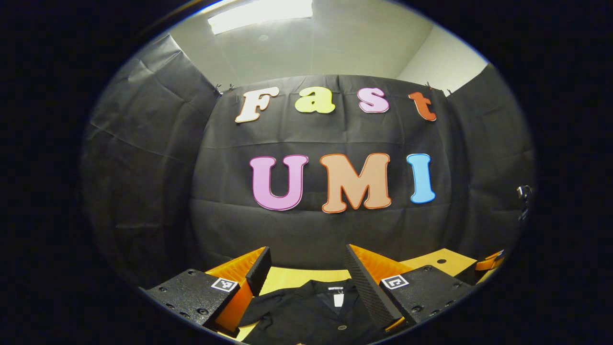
Prompt: What's the distance to the point at [341, 172] from the camera position, in cm? Roughly is fine.
Response: ~65 centimeters

Prompt: Which of these is closer to the viewer: the point at [244, 254] or the point at [301, 84]?
Response: The point at [244, 254]

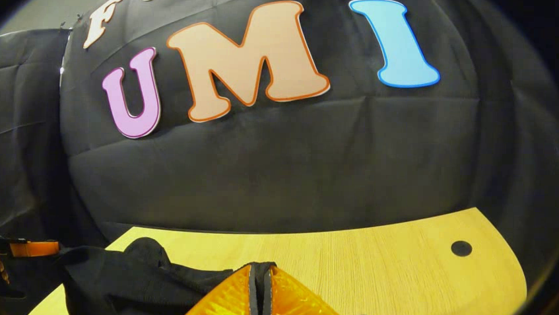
Prompt: What's the distance to the point at [367, 61] from the camera position, in cm? Roughly is fine.
Response: ~44 centimeters

Prompt: Which of these is closer to the viewer: the point at [235, 207] or the point at [356, 59]?
Response: The point at [356, 59]

